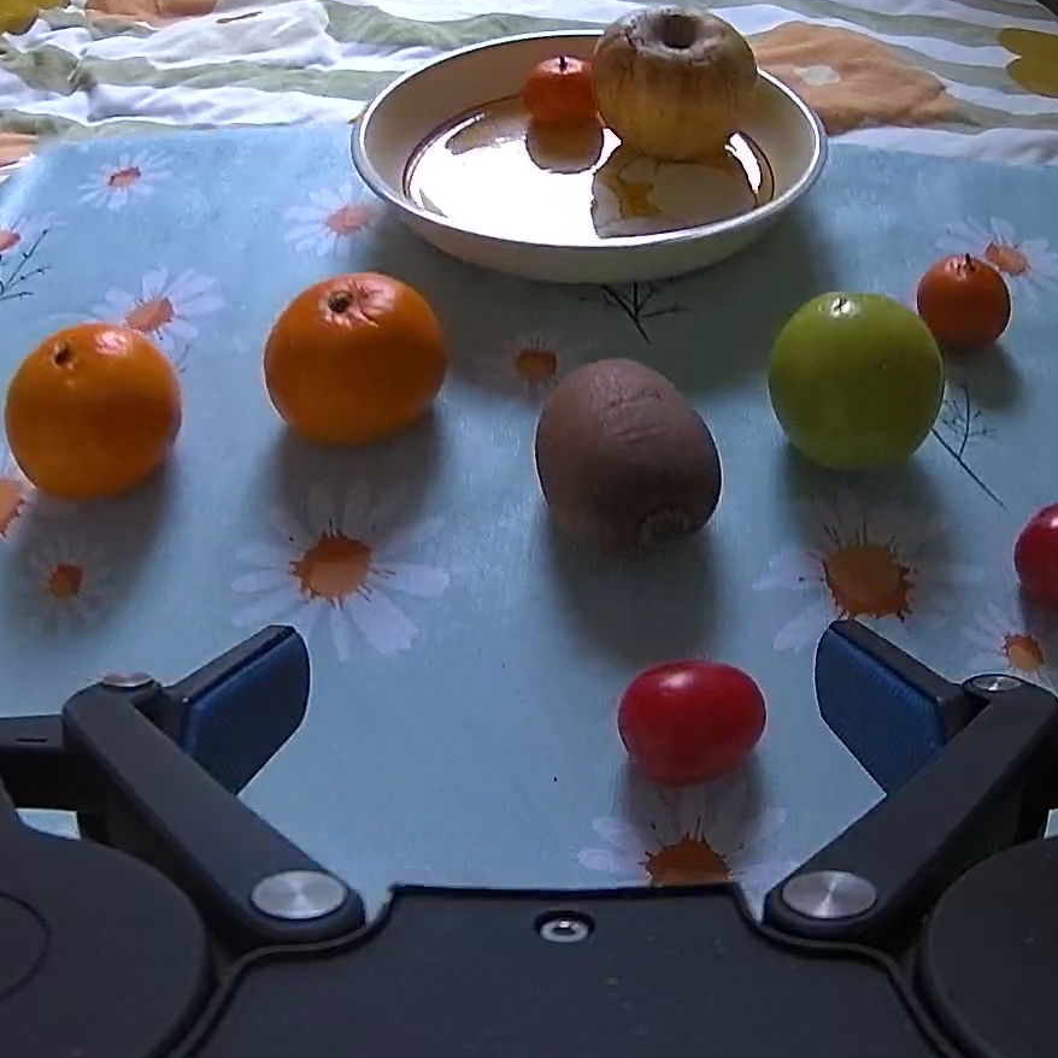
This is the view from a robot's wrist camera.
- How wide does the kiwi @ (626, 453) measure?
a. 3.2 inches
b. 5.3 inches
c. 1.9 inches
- c
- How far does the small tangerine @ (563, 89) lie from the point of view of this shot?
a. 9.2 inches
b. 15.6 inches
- b
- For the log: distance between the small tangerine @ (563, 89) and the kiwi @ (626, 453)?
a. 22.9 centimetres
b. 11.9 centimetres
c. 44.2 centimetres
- a
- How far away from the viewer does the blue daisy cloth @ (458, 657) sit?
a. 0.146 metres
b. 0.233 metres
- b
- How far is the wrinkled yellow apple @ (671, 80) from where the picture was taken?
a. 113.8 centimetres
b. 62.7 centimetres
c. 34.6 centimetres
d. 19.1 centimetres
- c
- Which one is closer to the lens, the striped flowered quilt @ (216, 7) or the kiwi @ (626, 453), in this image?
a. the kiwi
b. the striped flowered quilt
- a
